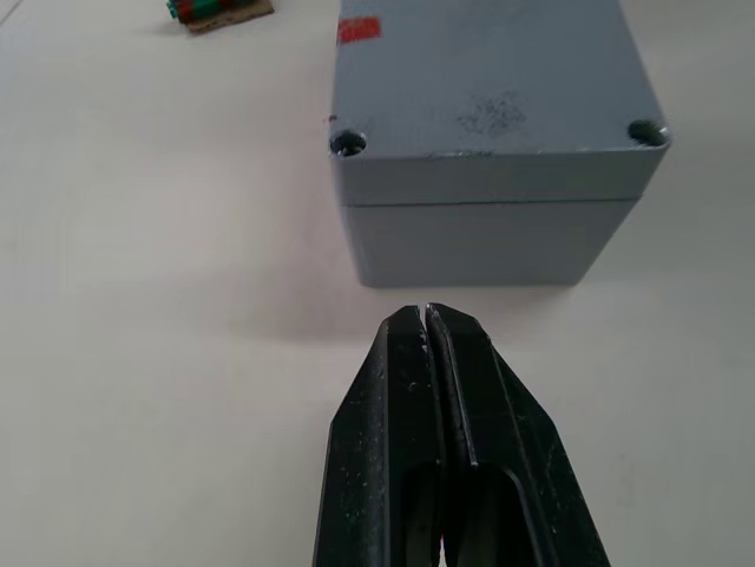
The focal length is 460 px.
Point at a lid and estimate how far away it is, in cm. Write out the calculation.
Pixel: (496, 90)
Endpoints: (335, 81), (643, 73)
Size in the image = √((643 − 335)² + (81 − 73)²) = 308 px
Real size ≈ 7.3 cm
Depth = focal length × real size ÷ size in the image = 460 × 7.3 ÷ 308 = 10.9 cm
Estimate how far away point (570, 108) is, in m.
0.103
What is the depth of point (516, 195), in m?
0.108
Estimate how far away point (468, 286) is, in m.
0.147
